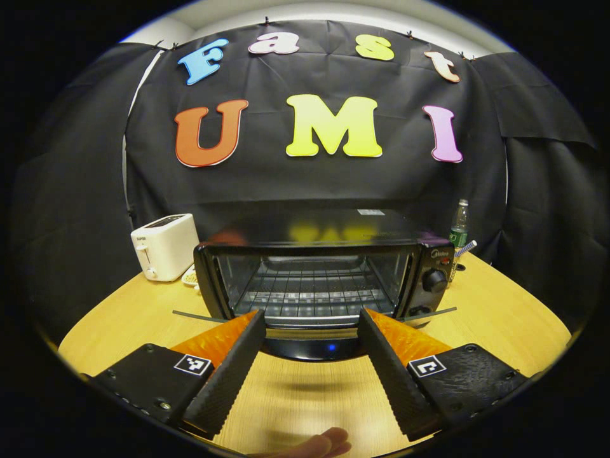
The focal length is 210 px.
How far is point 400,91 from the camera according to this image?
1.814 feet

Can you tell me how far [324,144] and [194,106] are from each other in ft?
1.779

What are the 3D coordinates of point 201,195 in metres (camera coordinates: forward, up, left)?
(0.645, 0.135, 0.367)

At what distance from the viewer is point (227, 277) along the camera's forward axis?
0.247 metres

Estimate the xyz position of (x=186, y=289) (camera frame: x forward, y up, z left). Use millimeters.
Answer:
(394, -157, 278)

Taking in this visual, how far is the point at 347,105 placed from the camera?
57.8 cm

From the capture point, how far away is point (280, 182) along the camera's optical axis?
64.4 centimetres

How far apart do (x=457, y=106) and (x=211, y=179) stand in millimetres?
1083

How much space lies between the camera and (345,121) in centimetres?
59.5

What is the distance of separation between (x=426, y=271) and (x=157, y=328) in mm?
443

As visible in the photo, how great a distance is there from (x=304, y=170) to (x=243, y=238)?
18.50 inches

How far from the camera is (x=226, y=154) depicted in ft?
2.016

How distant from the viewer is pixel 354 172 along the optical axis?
0.634 meters

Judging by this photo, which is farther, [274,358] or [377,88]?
[377,88]

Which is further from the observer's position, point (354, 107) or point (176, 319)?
point (354, 107)

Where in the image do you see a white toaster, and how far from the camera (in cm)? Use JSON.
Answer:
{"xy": [164, 247], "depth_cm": 40.0}

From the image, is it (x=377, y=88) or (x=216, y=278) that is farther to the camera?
(x=377, y=88)

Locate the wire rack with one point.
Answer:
(311, 296)

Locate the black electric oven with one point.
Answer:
(320, 267)

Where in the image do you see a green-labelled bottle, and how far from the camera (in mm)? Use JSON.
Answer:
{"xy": [459, 226], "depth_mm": 451}

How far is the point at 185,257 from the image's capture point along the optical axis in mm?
482
